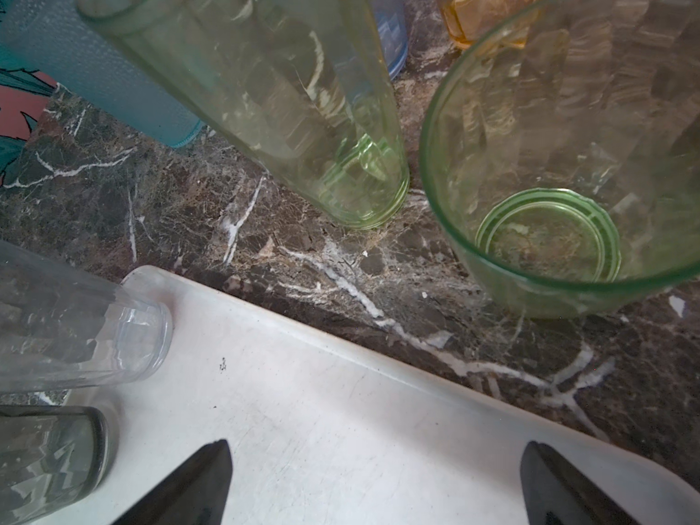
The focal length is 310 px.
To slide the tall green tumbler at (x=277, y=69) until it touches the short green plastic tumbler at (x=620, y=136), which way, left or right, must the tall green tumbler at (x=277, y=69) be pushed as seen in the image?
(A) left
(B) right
B

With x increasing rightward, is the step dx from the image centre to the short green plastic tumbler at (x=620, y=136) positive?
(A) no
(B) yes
B

